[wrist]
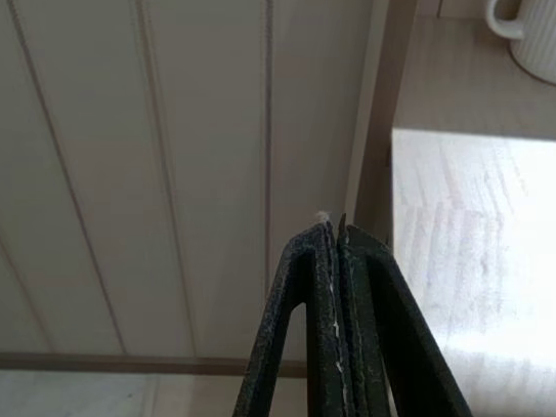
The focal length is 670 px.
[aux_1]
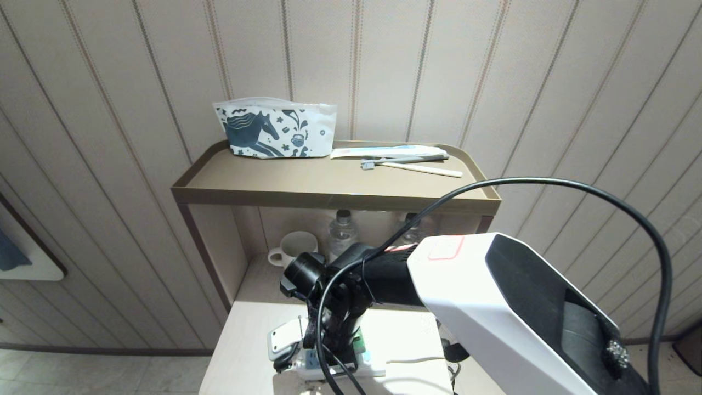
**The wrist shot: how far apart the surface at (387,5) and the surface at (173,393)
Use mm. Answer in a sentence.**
The distance separating the surface at (387,5) and the surface at (173,393) is roughly 880 mm.

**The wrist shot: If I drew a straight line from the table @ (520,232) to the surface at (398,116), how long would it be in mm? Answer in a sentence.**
The vector from the table @ (520,232) to the surface at (398,116) has a length of 130 mm.

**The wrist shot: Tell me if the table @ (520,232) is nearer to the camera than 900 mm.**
Yes

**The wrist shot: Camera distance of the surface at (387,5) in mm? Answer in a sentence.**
The surface at (387,5) appears at a camera distance of 409 mm.

